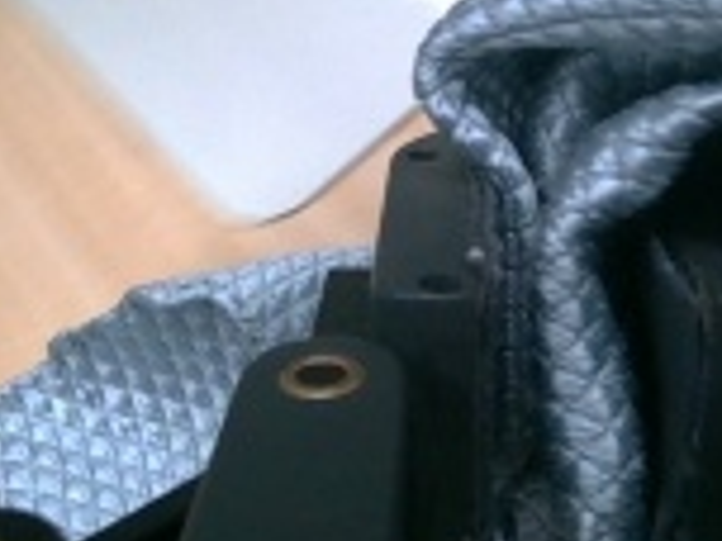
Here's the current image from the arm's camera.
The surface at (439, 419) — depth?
7.6 cm
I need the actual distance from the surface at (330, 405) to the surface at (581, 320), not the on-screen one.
2.5 cm
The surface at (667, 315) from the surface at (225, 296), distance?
5.1 cm
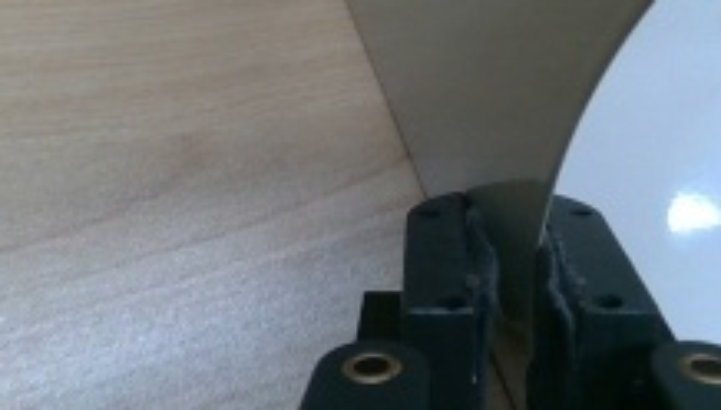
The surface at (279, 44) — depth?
13.9 cm
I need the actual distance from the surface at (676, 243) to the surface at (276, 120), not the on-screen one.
7.5 cm
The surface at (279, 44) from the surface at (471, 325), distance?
8.2 cm
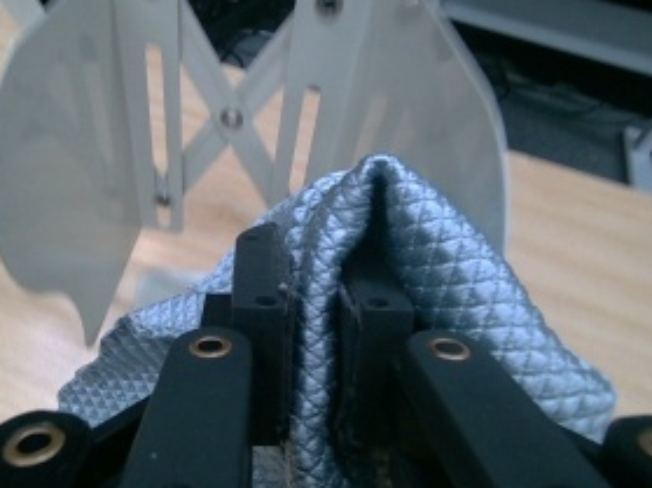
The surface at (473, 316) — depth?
8.3 cm
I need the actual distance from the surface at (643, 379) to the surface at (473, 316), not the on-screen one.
24.6 cm
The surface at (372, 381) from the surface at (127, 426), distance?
3.7 cm
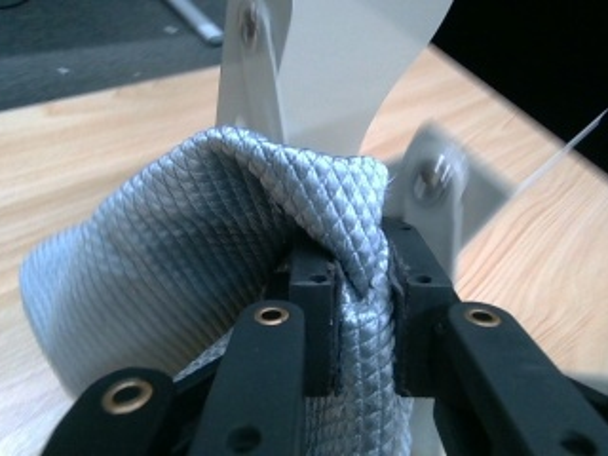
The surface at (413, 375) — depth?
7.9 cm
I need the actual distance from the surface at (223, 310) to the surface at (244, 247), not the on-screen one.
2.4 cm
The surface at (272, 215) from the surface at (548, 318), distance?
24.7 cm
